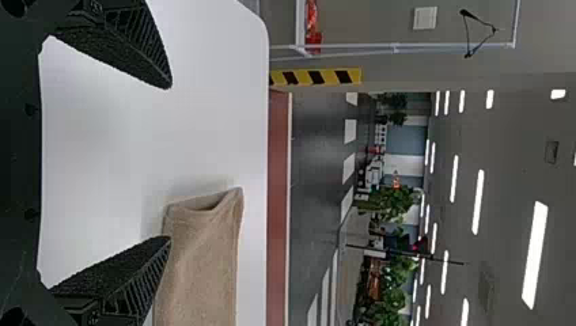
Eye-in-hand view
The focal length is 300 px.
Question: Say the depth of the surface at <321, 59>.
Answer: 199.1 cm

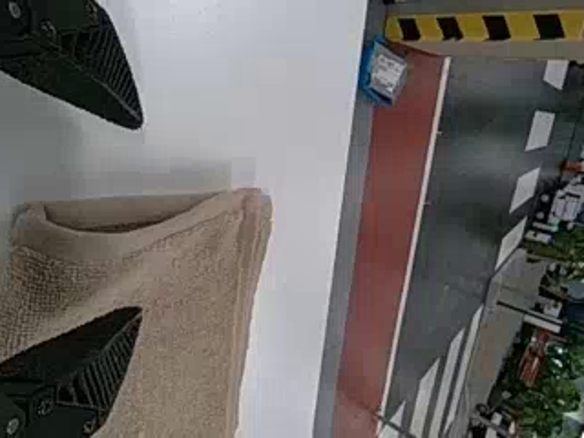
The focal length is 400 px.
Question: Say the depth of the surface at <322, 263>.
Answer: 38.4 cm

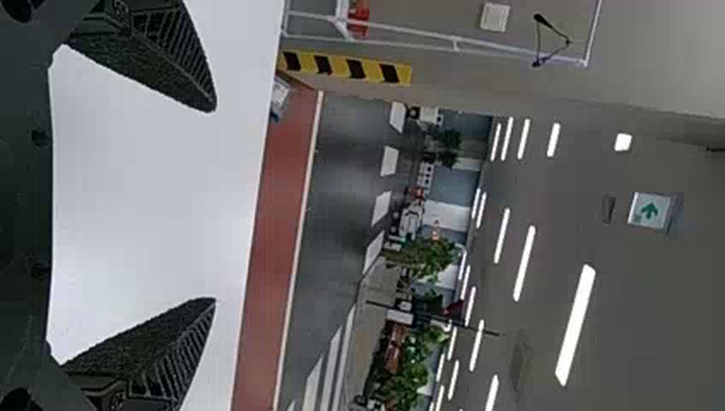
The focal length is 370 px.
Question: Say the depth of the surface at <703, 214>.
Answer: 229.8 cm

